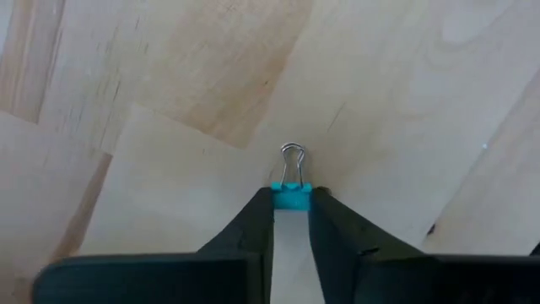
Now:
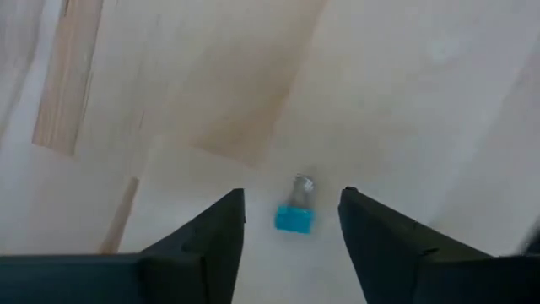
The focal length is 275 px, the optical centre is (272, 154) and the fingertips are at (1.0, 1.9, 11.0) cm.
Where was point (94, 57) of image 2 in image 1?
[65, 12]
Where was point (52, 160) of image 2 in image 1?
[12, 129]
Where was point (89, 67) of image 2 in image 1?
[59, 22]
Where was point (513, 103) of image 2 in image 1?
out of view
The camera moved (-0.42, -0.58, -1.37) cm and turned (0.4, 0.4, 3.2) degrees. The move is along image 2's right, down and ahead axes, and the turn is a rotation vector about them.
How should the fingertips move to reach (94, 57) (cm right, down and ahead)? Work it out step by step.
In image 1: (65, 12)
Lens distortion: small
Corrected for the turn = (65, 12) rotated by (-0.4, -0.4, -3.2) degrees = (55, 25)
Shift in x = 55 - 94 = -39 px
Pixels from centre = 55 - 272 = -217 px
Depth = (focal length · move right - pixels from centre · move ahead) / shift = (275 · (-0.42) - (-217) · (-1.37)) / (-39) = (-115.5 - 297.29) / (-39) = -412.79 / (-39) = 10.6 cm
Right of the camera = (x - centre x) · depth / focal length = (94 - 272) · 10.6 / 275 = -6.9 cm
Down from the camera = (y - centre y) · depth / focal length = (57 - 154) · 10.6 / 275 = -3.7 cm
From the fingertips = (right, down, depth) - fingertips = (-6.9, -3.7, 10.6) - (1.0, 1.9, 11.0) = (-7.9, -5.6, -0.4) cm
Between the fingers? no
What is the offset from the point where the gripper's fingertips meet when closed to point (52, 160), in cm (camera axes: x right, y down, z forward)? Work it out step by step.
In image 1: (12, 129)
Lens distortion: small
Corrected for the turn = (12, 129) rotated by (-0.4, -0.4, -3.2) degrees = (8, 145)
Shift in x = 8 - 52 = -44 px
Pixels from centre = 8 - 272 = -264 px
Depth = (focal length · move right - pixels from centre · move ahead) / shift = (275 · (-0.42) - (-264) · (-1.37)) / (-44) = (-115.5 - 361.68) / (-44) = -477.18 / (-44) = 10.8 cm
Right of the camera = (x - centre x) · depth / focal length = (52 - 272) · 10.8 / 275 = -8.6 cm
Down from the camera = (y - centre y) · depth / focal length = (160 - 154) · 10.8 / 275 = 0.2 cm
From the fingertips = (right, down, depth) - fingertips = (-8.6, 0.2, 10.8) - (1.0, 1.9, 11.0) = (-9.6, -1.7, -0.2) cm
Between the fingers? no
